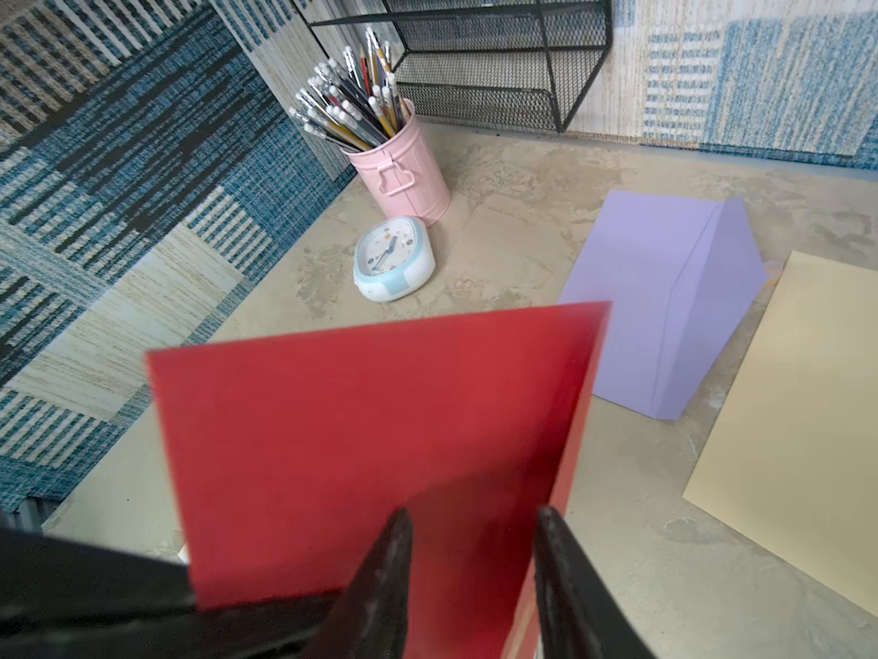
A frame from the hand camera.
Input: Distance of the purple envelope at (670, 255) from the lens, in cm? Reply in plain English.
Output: The distance between the lens and the purple envelope at (670, 255) is 35 centimetres.
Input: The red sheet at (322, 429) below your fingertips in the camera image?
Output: No.
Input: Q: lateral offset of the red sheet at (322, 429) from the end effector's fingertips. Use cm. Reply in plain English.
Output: The lateral shift required before the jaws line up with the red sheet at (322, 429) is 3 centimetres to the left.
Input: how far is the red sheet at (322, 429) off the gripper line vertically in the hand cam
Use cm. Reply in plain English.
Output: On the wrist cam picture, the red sheet at (322, 429) is away from where the fingers aim, vertically, by 3 centimetres up.
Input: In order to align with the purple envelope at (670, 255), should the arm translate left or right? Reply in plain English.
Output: Compared with the jaws, the purple envelope at (670, 255) is off to the right.
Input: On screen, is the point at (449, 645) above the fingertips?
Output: No.
